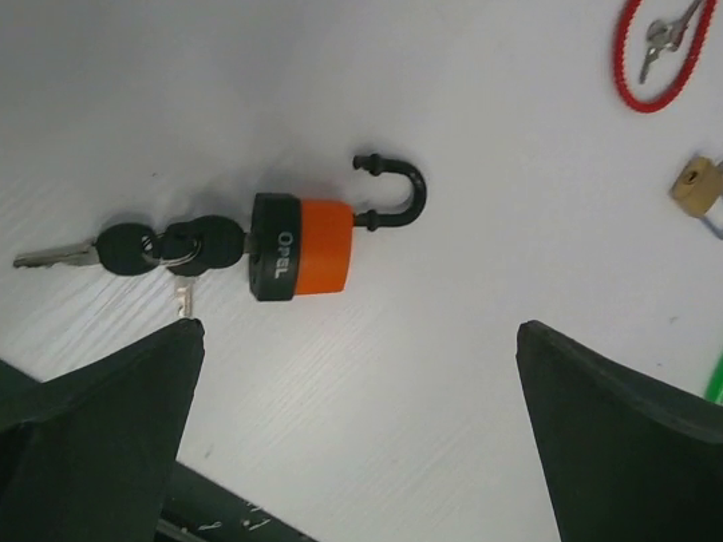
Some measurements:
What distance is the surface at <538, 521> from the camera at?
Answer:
The estimated depth of the surface at <538, 521> from the camera is 381 millimeters.
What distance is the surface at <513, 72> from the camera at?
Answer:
The estimated depth of the surface at <513, 72> from the camera is 257 millimeters.
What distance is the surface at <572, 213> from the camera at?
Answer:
The estimated depth of the surface at <572, 213> from the camera is 299 millimeters.
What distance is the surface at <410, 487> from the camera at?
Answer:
The estimated depth of the surface at <410, 487> from the camera is 324 millimeters.
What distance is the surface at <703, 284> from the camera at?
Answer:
The estimated depth of the surface at <703, 284> from the camera is 363 millimeters.
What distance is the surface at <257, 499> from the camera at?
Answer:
The estimated depth of the surface at <257, 499> from the camera is 288 millimeters.
